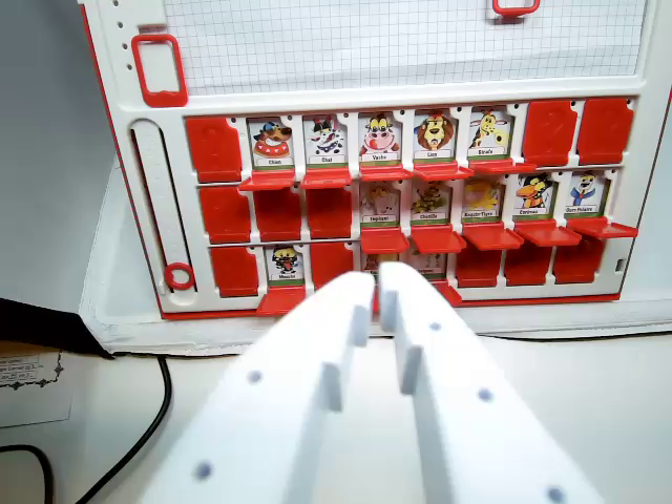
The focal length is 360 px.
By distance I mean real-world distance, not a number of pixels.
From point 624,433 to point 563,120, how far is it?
0.20m

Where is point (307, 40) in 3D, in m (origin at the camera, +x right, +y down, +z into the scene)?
(-0.016, -0.104, 0.192)

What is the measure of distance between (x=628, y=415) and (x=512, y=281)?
11.1 centimetres

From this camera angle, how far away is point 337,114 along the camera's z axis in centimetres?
20.6

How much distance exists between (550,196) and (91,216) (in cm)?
33.1

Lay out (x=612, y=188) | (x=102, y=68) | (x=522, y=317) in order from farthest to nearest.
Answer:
(x=522, y=317) → (x=612, y=188) → (x=102, y=68)

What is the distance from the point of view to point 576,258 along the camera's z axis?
0.786 feet

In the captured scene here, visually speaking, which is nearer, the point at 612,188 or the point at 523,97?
the point at 523,97

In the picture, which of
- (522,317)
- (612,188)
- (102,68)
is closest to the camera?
(102,68)

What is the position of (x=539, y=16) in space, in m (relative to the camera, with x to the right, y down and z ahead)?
(0.105, -0.115, 0.189)

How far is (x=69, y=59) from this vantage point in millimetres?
262

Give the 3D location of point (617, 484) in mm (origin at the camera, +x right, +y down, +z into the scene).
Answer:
(169, 148, 214)

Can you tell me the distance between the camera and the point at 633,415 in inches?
9.19

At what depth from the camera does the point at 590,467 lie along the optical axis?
0.718 ft

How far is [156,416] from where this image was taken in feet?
0.79

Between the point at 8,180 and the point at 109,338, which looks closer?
the point at 8,180

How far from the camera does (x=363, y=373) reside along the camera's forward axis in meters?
0.26

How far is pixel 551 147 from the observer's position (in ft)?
0.70

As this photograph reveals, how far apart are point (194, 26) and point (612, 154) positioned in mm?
244

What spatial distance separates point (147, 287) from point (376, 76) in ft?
0.71

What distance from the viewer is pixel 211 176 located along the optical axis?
0.22 metres

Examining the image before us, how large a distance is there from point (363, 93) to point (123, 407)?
0.26 metres
